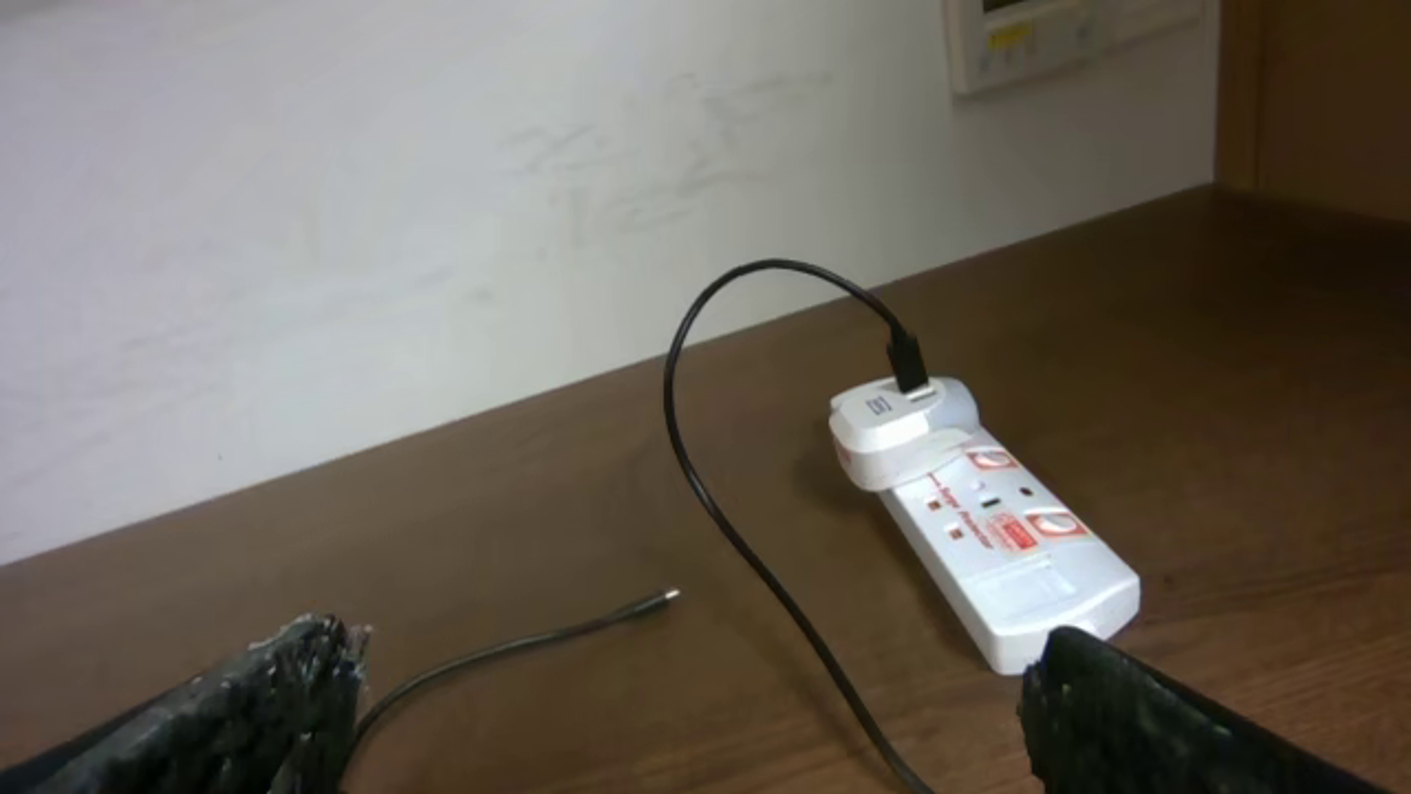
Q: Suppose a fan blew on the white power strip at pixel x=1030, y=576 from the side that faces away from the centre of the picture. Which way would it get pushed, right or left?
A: left
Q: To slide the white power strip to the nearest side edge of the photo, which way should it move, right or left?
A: right
